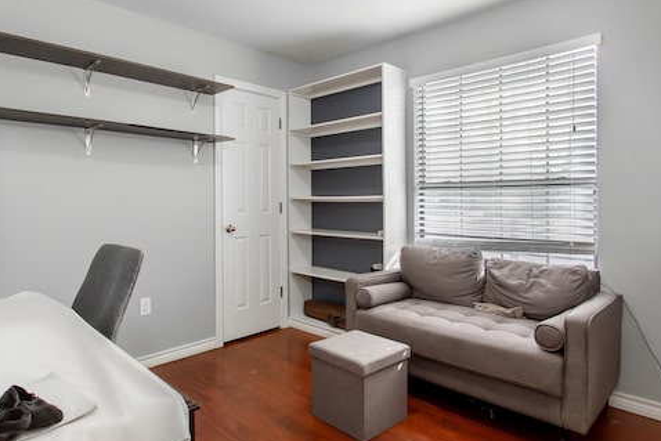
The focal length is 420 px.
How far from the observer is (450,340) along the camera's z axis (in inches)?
90.8

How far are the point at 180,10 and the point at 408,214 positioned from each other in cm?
227

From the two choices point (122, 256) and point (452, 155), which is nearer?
point (122, 256)

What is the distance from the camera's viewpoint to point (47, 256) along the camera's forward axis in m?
2.43

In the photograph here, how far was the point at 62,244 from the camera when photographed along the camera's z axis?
250 centimetres

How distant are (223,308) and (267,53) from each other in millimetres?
2274

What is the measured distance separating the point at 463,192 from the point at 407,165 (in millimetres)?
510

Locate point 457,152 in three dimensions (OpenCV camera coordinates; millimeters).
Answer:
(927, -505, 3120)

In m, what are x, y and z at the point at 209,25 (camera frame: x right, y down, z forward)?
(-0.92, -1.48, 3.04)

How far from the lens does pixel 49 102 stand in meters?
2.40

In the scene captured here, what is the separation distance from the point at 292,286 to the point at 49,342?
2821mm

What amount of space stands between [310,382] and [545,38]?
8.80ft

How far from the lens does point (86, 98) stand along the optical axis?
2566 millimetres

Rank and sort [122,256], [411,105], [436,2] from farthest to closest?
[411,105], [436,2], [122,256]

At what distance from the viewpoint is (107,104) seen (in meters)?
2.67

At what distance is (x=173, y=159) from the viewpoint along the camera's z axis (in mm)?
3041

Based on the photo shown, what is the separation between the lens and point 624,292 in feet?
8.21

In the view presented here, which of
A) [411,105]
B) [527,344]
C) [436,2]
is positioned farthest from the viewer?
[411,105]

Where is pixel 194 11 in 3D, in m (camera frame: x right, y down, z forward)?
(-0.96, -1.47, 2.80)

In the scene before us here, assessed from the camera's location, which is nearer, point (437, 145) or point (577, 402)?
point (577, 402)

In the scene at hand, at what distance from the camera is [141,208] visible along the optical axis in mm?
2871

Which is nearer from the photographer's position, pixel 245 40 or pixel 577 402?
pixel 577 402

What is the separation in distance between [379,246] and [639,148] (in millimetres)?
1848
